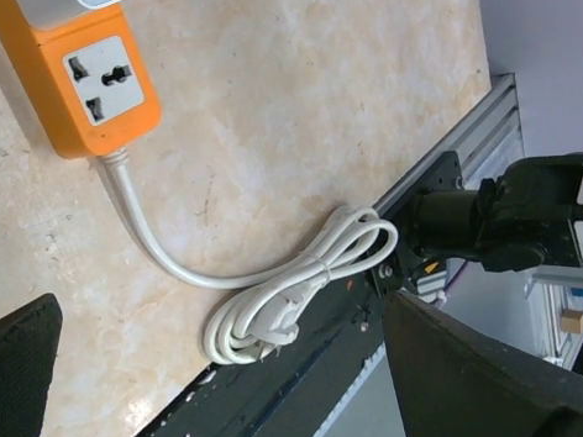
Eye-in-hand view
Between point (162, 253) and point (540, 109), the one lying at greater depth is point (540, 109).
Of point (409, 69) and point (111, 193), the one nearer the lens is point (111, 193).
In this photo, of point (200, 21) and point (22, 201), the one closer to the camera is point (22, 201).
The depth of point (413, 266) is 526 millimetres.
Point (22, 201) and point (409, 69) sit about 399 millimetres from each other.
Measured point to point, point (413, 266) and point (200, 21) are 310 millimetres apart.
